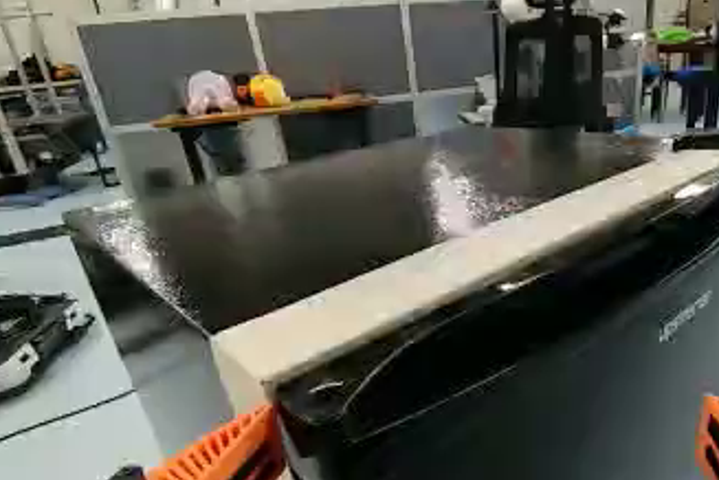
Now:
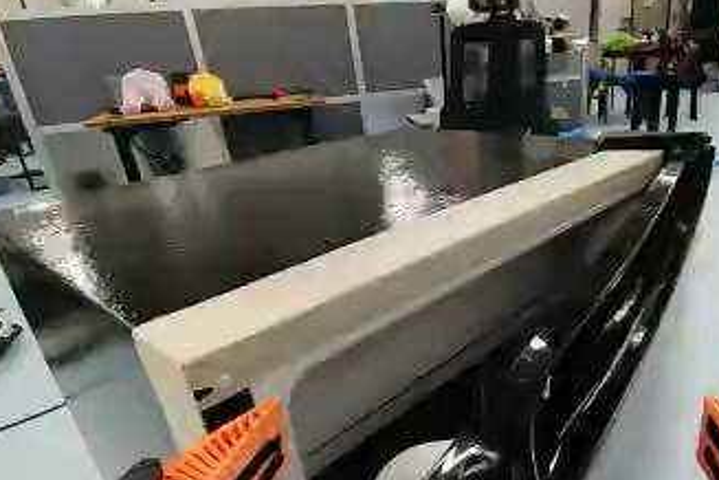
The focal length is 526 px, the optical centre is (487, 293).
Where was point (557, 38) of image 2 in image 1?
[613, 33]
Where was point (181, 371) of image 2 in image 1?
[260, 385]
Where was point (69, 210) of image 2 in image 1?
[142, 209]
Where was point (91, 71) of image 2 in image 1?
[160, 73]
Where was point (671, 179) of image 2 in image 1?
moved
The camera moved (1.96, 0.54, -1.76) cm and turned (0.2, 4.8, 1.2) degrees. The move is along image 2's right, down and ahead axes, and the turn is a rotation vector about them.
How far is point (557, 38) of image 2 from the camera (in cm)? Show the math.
Same point in image 1: (613, 33)
Lens distortion: small
Corrected for the turn = (613, 33) rotated by (-0.2, -4.8, -1.2) degrees = (562, 37)
Parallax in x = 562 - 557 = 5 px, too small to triangulate
Estimated depth ~ 282.3 cm
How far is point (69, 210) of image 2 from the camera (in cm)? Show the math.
Same point in image 1: (142, 209)
Lens distortion: small
Corrected for the turn = (142, 209) rotated by (-0.2, -4.8, -1.2) degrees = (74, 214)
Parallax in x = 74 - 69 = 5 px, too small to triangulate
Estimated depth ~ 37.3 cm
